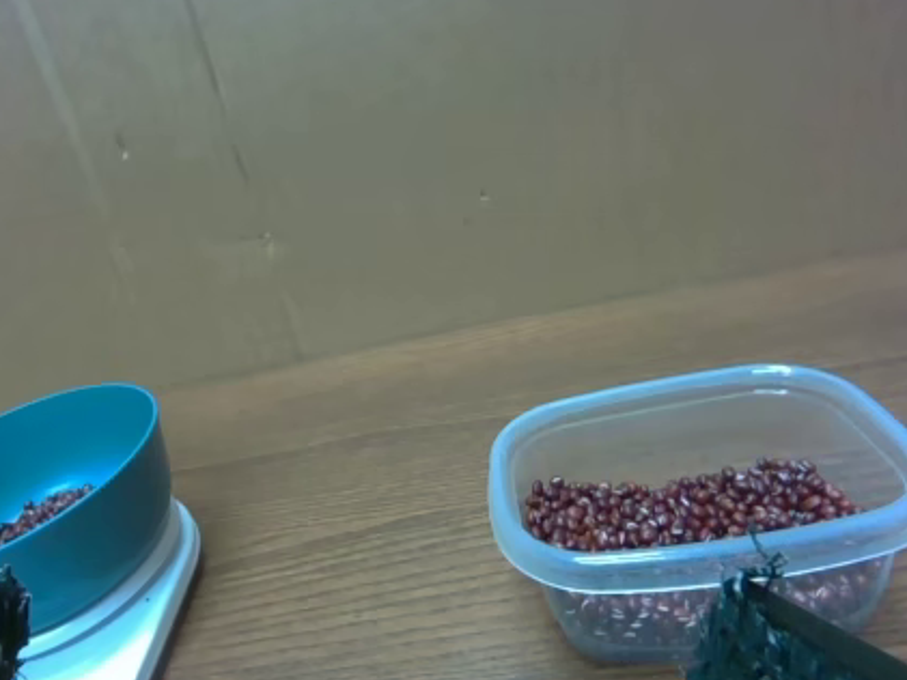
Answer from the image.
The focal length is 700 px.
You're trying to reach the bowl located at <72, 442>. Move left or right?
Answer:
Left, that's it.
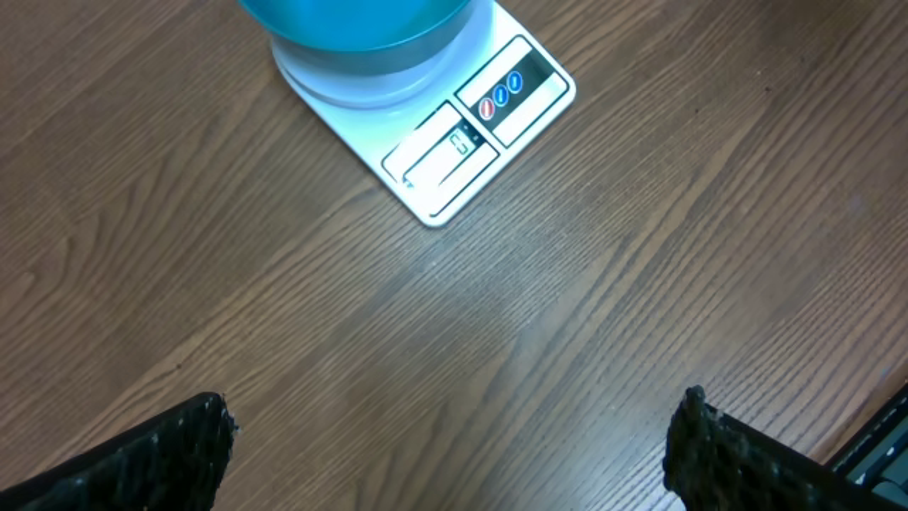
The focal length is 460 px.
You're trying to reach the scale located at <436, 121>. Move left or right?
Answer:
Left, that's it.
